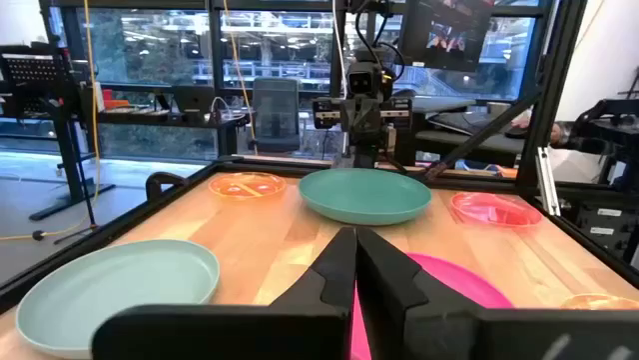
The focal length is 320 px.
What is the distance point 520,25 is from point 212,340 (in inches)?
156.20

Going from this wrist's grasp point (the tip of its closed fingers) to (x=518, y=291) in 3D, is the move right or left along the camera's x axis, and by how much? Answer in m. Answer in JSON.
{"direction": "right", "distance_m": 0.231}

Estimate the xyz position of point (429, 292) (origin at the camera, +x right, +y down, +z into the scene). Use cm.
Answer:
(2.1, 2.1, 6.3)

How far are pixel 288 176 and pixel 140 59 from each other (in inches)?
132.58

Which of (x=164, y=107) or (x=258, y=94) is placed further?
(x=258, y=94)

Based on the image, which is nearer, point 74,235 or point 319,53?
point 74,235

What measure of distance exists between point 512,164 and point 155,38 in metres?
3.541

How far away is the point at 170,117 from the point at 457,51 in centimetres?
175.6

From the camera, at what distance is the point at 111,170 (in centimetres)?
339.0

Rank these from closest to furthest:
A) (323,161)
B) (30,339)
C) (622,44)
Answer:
(30,339) → (323,161) → (622,44)

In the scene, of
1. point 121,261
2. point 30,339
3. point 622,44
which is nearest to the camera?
point 30,339

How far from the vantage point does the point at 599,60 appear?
281.3cm

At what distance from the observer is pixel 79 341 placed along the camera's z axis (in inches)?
11.49

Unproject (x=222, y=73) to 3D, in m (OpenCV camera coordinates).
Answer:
(-1.053, -1.152, 3.383)

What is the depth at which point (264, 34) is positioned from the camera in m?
3.285

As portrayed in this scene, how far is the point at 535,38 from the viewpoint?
3.094 m

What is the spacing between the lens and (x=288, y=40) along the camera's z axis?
329.1cm

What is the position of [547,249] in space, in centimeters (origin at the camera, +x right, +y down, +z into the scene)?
(34.8, 10.2, 49.5)

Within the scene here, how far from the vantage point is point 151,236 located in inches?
18.98

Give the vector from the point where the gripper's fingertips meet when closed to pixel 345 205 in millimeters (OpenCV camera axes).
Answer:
(35, 24, 517)

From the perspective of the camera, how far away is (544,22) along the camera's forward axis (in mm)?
2983

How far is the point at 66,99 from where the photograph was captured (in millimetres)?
2005

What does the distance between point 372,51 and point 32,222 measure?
293.7 centimetres

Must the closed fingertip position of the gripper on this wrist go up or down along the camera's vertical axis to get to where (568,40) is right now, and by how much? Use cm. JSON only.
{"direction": "up", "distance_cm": 29.1}

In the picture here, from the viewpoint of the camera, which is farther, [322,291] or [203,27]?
[203,27]

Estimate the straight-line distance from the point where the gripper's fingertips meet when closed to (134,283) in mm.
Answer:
364

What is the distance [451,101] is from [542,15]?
2.585 meters
